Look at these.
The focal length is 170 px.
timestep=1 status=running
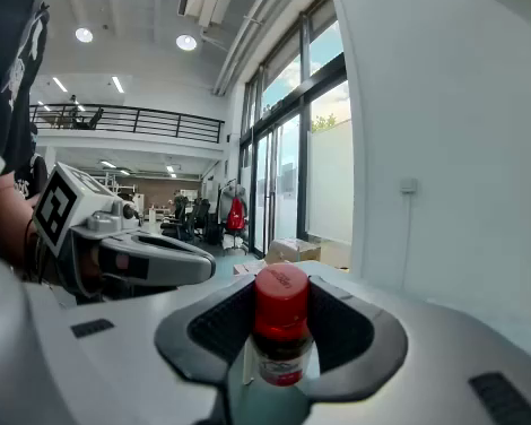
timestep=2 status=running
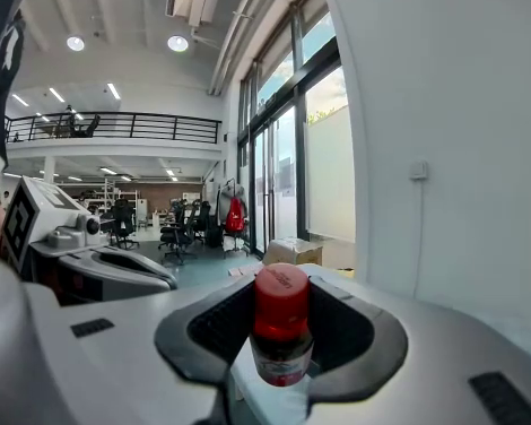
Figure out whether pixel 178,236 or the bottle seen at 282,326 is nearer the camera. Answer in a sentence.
The bottle seen at 282,326 sits closer.

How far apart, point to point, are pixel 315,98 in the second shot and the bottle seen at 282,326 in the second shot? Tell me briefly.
Best guess: 223 cm.

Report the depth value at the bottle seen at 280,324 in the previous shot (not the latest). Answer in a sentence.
Its depth is about 9 cm.

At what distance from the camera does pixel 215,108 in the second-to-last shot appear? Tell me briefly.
Estimated at 497 cm.

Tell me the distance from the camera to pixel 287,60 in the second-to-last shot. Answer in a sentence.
It's about 253 cm away.

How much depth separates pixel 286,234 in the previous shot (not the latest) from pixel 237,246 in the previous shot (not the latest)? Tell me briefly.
About 92 cm further away.

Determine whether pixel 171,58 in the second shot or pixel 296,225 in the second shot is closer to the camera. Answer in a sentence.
It's pixel 296,225 in the second shot.

